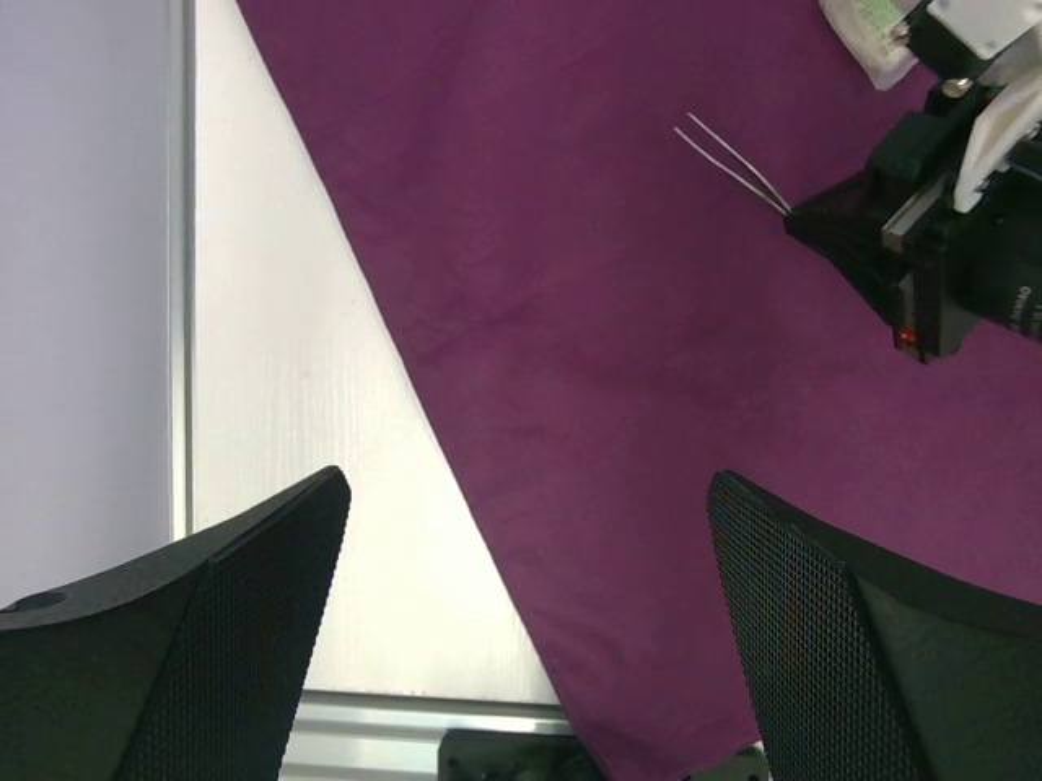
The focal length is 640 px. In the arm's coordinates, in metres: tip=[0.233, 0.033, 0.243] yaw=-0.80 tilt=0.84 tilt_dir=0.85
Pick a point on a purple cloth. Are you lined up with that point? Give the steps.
Purple cloth: at (616, 332)
Going straight down, the gripper lands at: (563, 421)
Offset right in the picture ≈ 0.030 m
Offset up in the picture ≈ 0.053 m
Picture right, in the arm's axes = (cos(yaw), sin(yaw)) = (cos(-0.80), sin(-0.80)) = (0.697, -0.717)
Picture up, in the arm's axes = (-sin(yaw), cos(yaw)) = (0.717, 0.697)
Move = offset right * picture right + offset up * picture up = 0.030 * (0.697, -0.717) + 0.053 * (0.717, 0.697) = (0.059, 0.015) m
Target = tip + move = (0.233, 0.033) + (0.059, 0.015) = (0.292, 0.048) m
Length of the move = sqrt(0.059^2 + 0.015^2) = 0.061 m
Lined up (within 0.02 m)? 0.061 >= 0.02, so no
